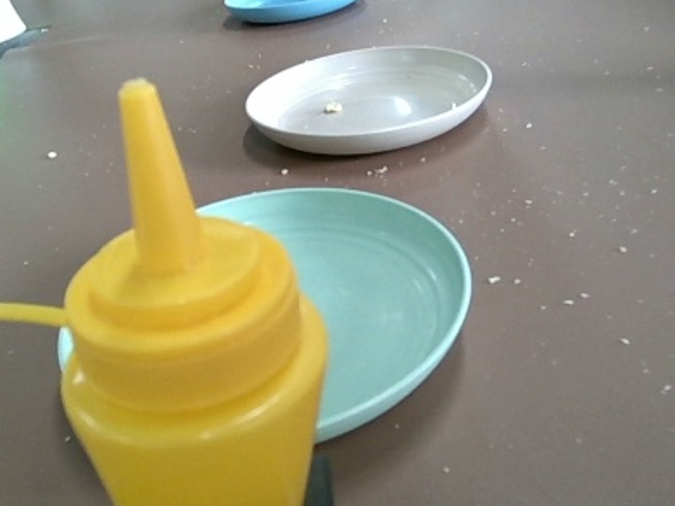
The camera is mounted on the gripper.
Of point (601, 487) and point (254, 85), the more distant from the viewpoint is point (254, 85).
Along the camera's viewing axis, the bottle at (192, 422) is 8.6 cm out.
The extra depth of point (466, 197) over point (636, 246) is 6.5 cm.
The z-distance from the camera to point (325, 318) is 33.3 cm.
